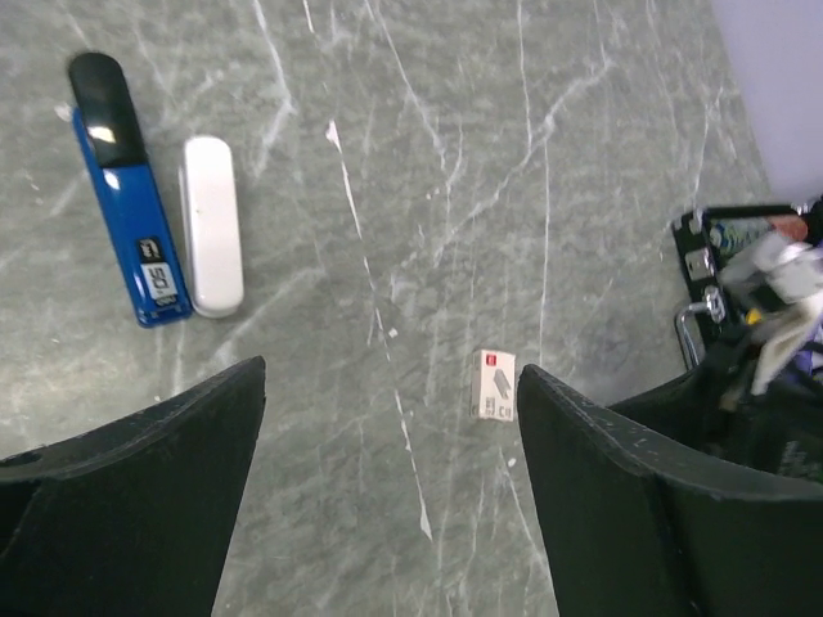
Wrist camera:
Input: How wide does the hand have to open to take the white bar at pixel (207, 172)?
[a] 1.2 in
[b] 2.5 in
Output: a
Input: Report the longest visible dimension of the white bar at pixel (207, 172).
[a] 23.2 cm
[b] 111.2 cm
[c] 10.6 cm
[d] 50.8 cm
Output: c
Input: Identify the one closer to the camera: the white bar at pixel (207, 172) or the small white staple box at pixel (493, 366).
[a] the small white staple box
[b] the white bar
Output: b
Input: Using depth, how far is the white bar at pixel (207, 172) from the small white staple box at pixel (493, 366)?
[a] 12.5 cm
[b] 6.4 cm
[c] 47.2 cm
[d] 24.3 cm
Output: d
